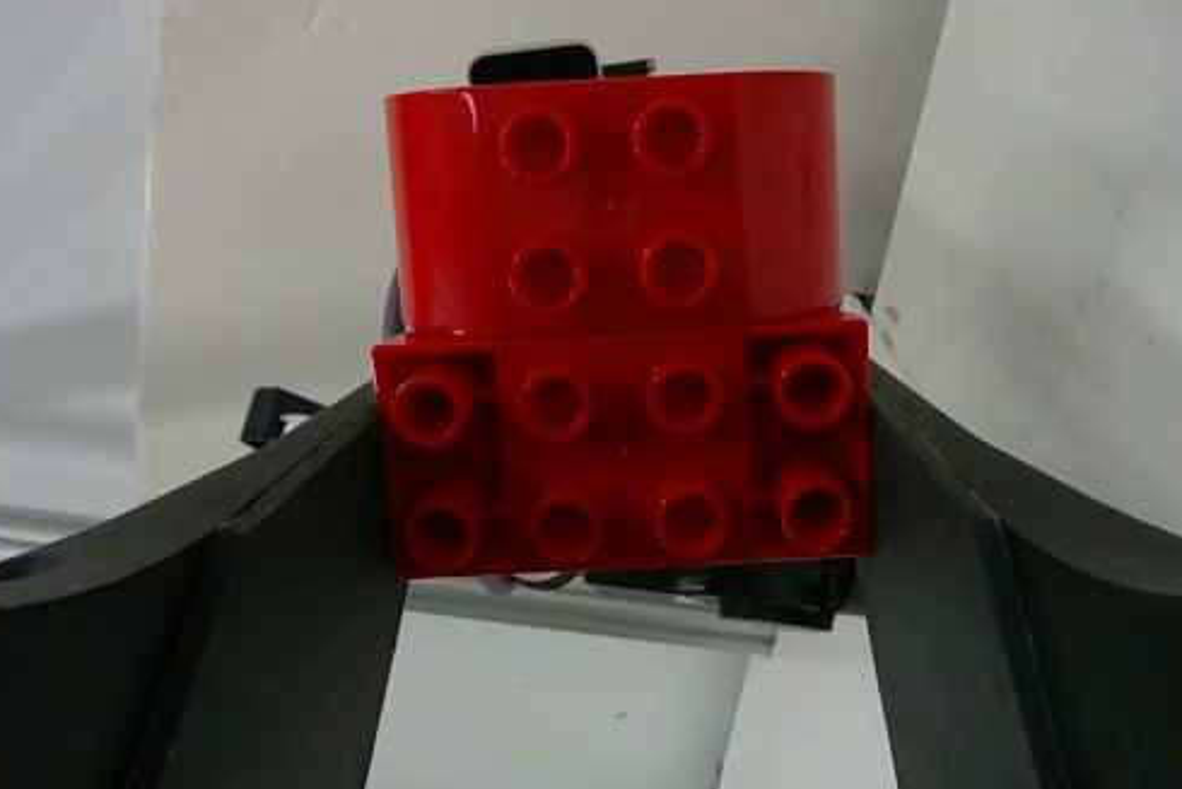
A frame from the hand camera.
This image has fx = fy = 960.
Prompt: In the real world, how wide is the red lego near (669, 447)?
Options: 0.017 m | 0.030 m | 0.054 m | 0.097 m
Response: 0.030 m

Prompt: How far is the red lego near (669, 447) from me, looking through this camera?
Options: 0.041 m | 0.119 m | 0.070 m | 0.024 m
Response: 0.119 m

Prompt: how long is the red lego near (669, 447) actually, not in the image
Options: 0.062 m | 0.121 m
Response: 0.062 m

